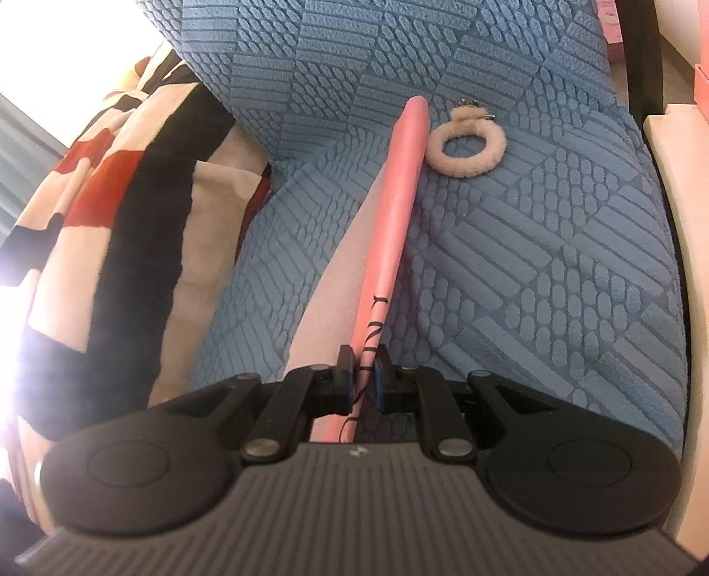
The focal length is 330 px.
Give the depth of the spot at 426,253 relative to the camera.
That's 19.4 centimeters.
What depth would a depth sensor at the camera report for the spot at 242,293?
Close to 27.6 centimeters.
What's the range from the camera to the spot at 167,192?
It's roughly 26.3 centimeters from the lens.
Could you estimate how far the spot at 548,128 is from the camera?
Roughly 18.5 centimeters from the viewpoint.
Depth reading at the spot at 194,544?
Approximately 3.2 centimeters.
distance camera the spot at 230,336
I'd say 25.9 centimeters.
